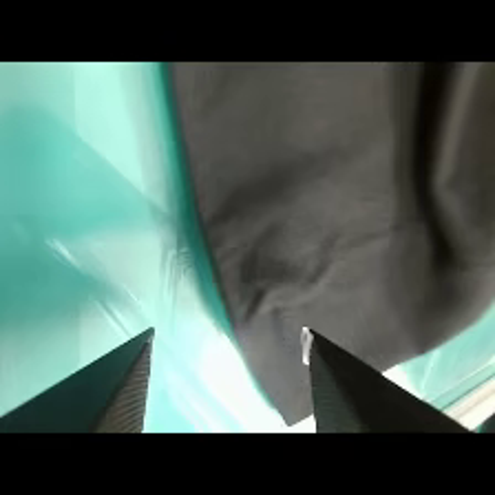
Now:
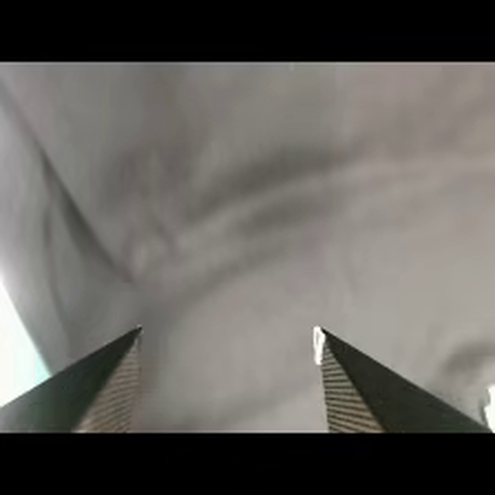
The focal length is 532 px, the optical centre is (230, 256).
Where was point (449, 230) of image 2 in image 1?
out of view
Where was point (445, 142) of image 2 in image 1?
out of view
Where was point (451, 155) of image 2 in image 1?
out of view
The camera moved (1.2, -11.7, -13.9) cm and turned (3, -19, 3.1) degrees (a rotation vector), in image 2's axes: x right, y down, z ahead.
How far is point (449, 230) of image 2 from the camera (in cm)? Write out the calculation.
Same point in image 1: out of view, so can't triangulate
Depth by eye ≈ 28.3 cm
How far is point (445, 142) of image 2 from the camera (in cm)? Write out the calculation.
Same point in image 1: out of view, so can't triangulate
Depth by eye ≈ 25.8 cm
